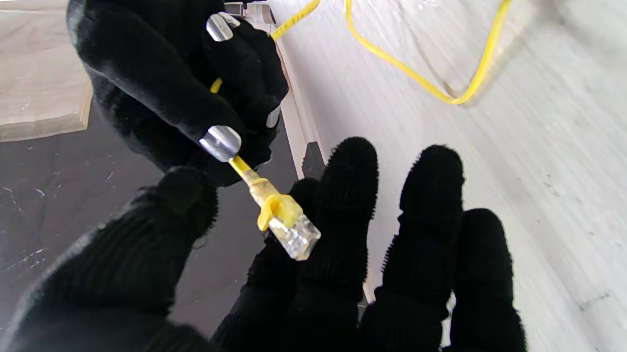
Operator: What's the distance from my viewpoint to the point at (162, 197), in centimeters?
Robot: 7.2
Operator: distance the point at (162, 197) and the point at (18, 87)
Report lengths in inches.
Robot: 38.9
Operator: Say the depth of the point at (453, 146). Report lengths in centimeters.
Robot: 23.5
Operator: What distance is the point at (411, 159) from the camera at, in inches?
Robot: 11.6
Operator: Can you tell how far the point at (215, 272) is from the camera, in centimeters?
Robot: 52.8
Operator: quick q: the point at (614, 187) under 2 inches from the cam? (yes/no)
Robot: No
